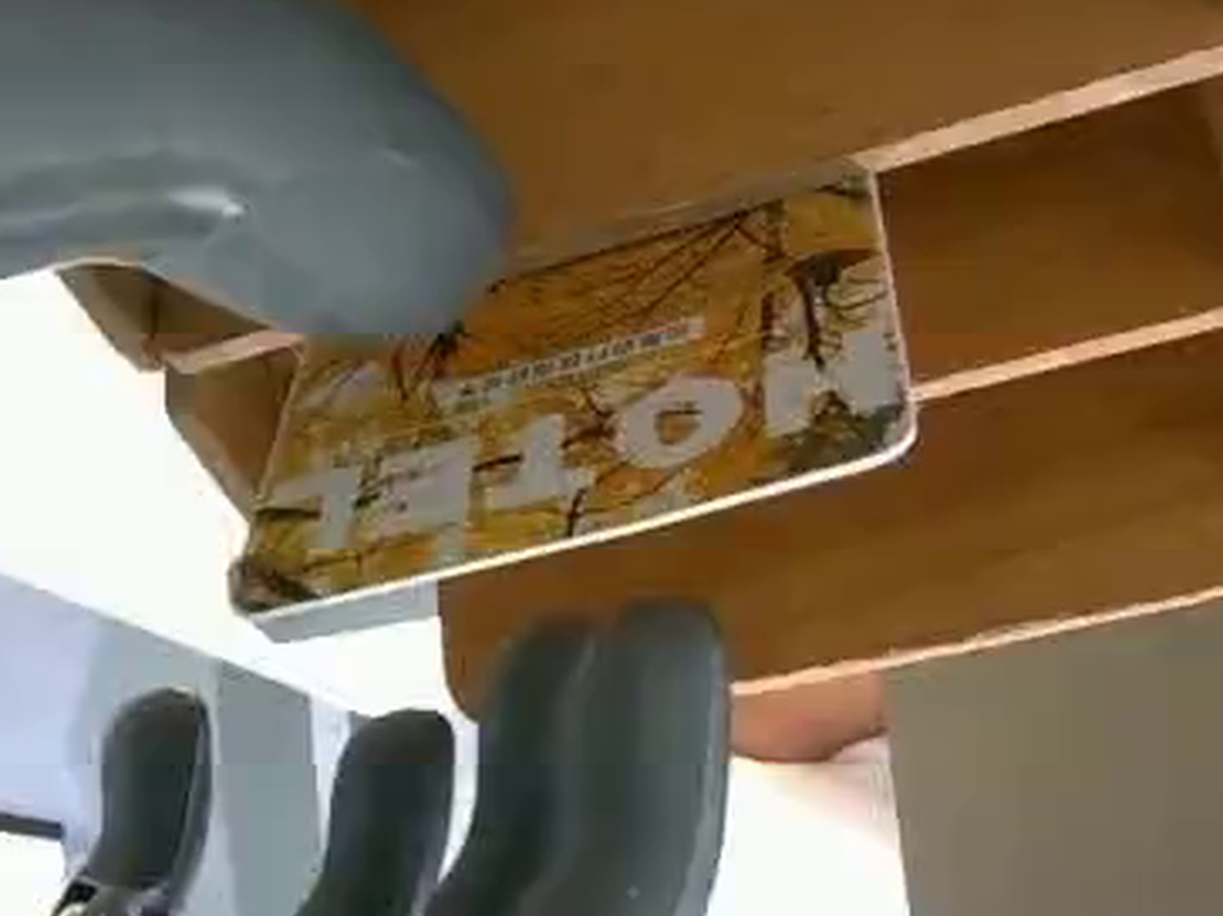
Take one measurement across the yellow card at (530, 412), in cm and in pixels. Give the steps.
Real span ≈ 5.6 cm
Endpoints: (251, 489), (894, 314)
Span in the image = √((894 - 251)² + (489 - 314)²) = 666 px
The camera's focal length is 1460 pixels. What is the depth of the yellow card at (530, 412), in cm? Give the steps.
Depth = focal length · real span / span in the image = 1460 · 5.6 / 666 = 12.3 cm
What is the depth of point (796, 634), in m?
0.168
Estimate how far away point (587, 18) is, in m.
0.136
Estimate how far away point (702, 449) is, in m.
0.108
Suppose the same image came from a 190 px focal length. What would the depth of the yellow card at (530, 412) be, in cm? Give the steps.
Depth = focal length · real span / span in the image = 190 · 5.6 / 666 = 1.6 cm
